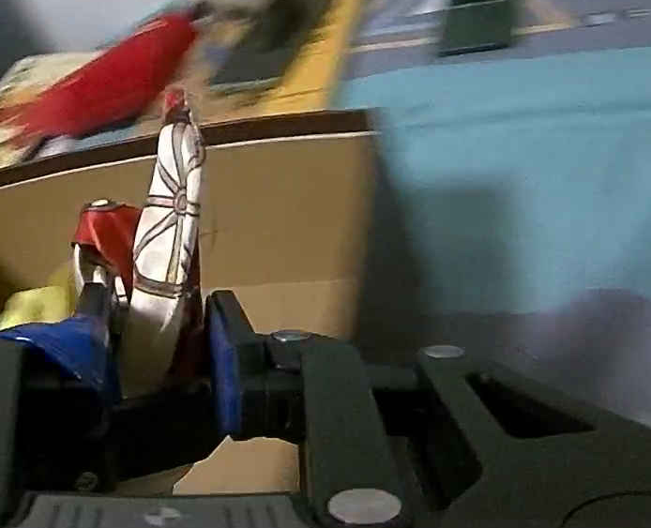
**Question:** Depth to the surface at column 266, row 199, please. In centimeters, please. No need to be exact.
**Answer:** The camera is 38 cm from the surface at column 266, row 199.

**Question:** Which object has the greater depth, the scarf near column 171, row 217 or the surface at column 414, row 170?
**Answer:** The surface at column 414, row 170, it's more distant.

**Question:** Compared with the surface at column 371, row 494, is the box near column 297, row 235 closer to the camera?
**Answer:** nope

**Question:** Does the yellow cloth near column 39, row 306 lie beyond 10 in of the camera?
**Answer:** yep

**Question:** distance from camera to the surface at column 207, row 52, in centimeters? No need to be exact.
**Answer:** 66 cm.

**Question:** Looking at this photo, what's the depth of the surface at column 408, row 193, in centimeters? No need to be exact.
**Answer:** I'd estimate 44 cm.

